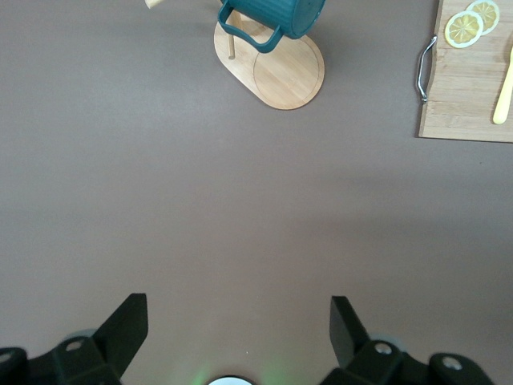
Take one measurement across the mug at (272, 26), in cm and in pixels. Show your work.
Physical span ≈ 10.3 cm
Endpoints: (221, 26), (312, 26)
Span in pixels = 312 − 221 = 91 px
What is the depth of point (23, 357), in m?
0.10
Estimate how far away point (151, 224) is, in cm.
63.7
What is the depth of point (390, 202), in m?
0.61
